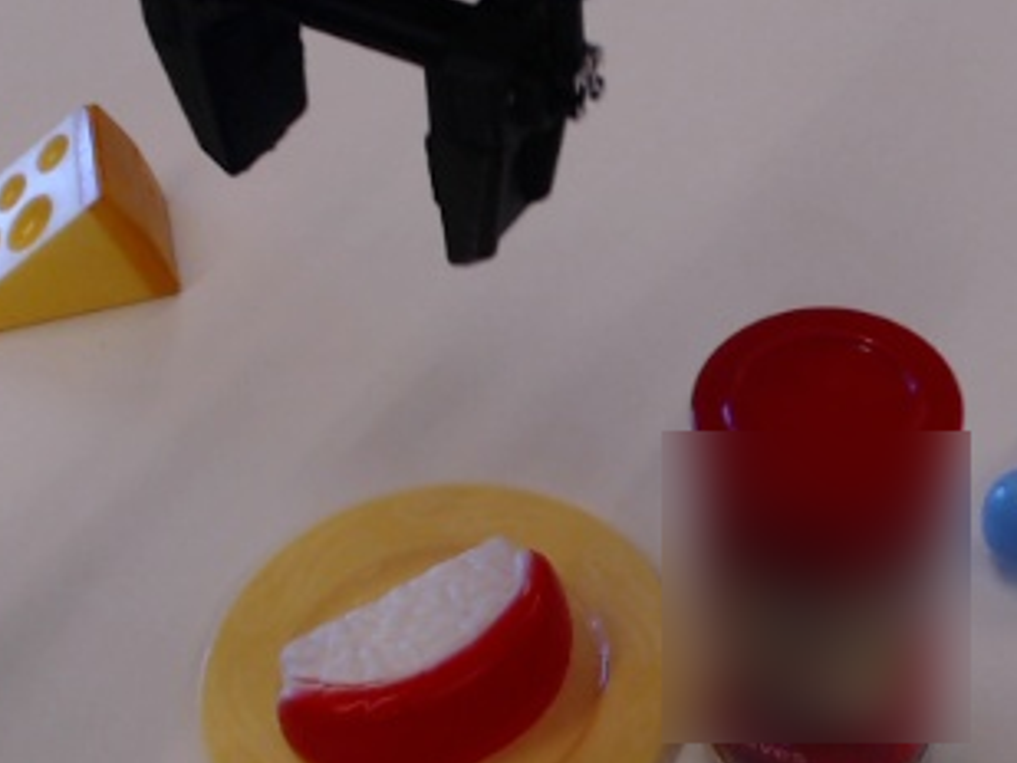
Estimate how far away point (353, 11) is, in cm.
35.9
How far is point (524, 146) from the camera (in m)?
0.38
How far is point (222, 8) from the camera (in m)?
0.38
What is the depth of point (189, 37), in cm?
37.2
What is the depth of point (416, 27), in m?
0.35
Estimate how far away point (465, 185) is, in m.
0.36
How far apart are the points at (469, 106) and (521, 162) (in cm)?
3.6
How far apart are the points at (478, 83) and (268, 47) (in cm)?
7.2
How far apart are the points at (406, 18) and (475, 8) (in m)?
0.02
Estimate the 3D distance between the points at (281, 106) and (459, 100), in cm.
7.3
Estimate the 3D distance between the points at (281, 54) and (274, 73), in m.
0.004
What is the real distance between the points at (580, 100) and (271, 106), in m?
0.08
